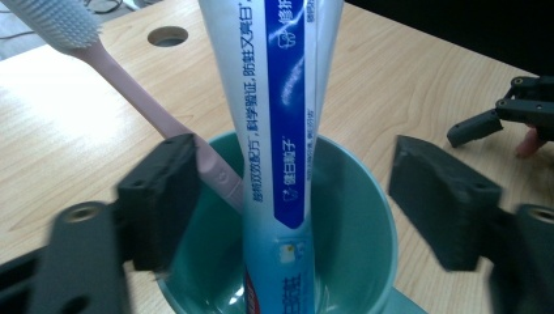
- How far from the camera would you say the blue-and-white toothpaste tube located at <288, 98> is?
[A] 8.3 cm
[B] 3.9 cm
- [A] 8.3 cm
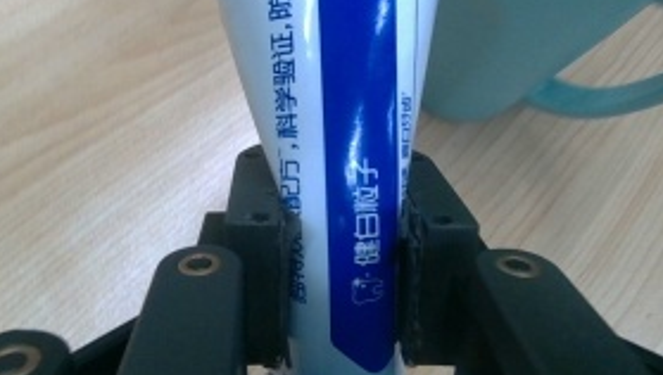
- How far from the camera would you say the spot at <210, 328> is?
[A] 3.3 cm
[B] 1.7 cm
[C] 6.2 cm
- [C] 6.2 cm
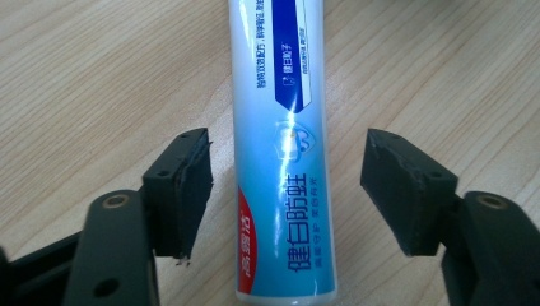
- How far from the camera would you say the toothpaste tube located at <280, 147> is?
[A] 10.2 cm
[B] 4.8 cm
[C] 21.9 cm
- [A] 10.2 cm
